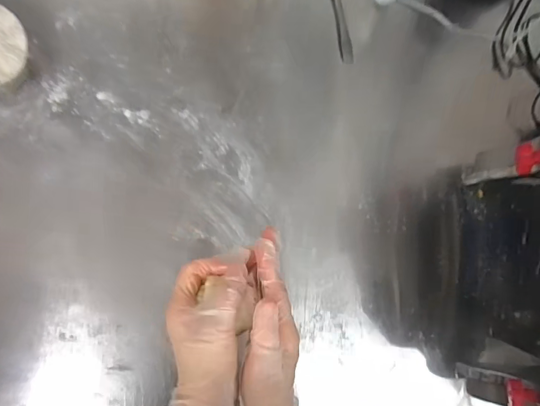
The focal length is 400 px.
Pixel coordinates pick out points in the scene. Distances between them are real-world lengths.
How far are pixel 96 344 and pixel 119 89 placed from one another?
0.358 metres

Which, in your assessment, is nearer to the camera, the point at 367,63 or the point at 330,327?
the point at 330,327

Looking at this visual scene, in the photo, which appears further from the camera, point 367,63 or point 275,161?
point 367,63

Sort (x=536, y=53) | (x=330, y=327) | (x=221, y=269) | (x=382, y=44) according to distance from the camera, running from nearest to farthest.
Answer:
1. (x=221, y=269)
2. (x=330, y=327)
3. (x=536, y=53)
4. (x=382, y=44)

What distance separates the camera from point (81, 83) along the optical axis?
562 mm

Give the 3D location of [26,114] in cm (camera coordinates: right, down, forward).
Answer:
(-33.8, -12.0, 53.8)

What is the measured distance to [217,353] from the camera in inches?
12.08

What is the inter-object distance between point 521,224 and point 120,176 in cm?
60.4

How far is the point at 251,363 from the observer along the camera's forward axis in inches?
12.12

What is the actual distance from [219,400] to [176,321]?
0.073m

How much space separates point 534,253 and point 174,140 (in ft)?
1.862

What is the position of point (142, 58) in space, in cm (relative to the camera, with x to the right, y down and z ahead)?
(-18.3, -20.1, 57.9)

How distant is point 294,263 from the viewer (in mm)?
576

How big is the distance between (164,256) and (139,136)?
0.172 meters

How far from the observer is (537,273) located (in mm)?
642

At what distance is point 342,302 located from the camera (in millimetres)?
579

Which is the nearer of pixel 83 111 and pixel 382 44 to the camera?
pixel 83 111

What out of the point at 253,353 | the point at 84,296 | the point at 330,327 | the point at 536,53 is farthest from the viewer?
the point at 536,53

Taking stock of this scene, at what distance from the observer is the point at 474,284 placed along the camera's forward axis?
0.618m

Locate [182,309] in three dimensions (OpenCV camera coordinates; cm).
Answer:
(-7.5, 9.1, 32.5)

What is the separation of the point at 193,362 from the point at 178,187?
0.307 metres

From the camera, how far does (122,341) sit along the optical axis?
0.516 m

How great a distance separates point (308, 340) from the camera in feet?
1.847
